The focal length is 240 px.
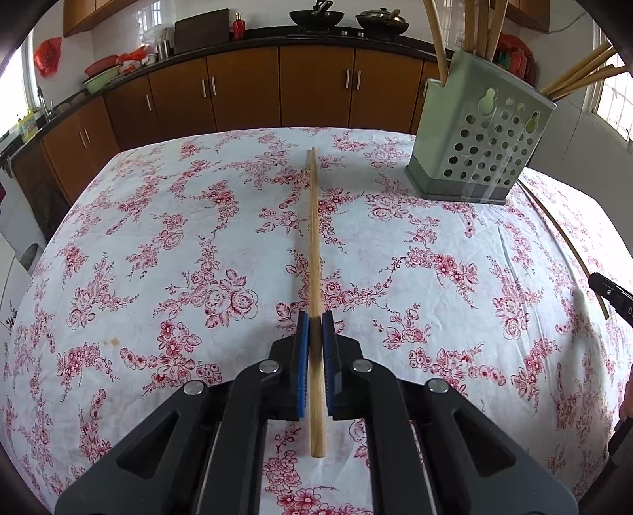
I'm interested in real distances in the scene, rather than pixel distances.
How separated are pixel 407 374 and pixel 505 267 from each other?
13.1 centimetres

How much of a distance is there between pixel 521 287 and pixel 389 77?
128.3 cm

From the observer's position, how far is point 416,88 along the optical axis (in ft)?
3.316

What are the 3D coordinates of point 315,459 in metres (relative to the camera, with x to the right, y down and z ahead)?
(0.000, 0.094, 0.085)

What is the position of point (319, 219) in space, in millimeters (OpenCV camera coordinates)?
(3, -28, 182)

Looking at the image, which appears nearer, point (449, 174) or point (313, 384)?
point (313, 384)

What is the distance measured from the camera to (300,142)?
0.259 metres

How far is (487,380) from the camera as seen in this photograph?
0.106m

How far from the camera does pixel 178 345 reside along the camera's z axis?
116mm

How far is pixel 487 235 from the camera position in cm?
18.2

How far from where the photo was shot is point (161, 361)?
0.109m

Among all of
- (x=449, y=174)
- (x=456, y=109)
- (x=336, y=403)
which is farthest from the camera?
(x=449, y=174)

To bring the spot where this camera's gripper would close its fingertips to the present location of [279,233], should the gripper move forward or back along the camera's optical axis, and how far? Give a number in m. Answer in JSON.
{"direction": "forward", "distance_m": 0.041}

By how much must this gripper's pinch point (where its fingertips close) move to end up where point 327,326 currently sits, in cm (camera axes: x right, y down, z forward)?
(0.5, -0.4, -2.5)

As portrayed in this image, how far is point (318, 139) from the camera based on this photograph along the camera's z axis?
0.866ft

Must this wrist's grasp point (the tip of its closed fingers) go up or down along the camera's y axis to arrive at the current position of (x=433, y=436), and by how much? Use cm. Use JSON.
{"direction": "down", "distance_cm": 1.6}

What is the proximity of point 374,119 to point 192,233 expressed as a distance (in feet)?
4.357

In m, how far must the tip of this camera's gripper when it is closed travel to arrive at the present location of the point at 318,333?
0.010

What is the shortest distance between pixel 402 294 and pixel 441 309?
2.8 cm

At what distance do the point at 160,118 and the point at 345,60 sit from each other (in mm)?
1078

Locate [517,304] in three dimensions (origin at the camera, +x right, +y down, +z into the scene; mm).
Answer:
(155, 36, 138)

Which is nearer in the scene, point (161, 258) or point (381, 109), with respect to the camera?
point (161, 258)

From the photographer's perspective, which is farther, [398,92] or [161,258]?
[398,92]

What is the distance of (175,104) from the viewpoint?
997mm

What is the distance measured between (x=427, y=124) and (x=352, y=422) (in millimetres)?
229

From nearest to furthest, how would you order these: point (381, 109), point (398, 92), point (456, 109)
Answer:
point (456, 109) → point (398, 92) → point (381, 109)

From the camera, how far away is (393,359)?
11.9cm
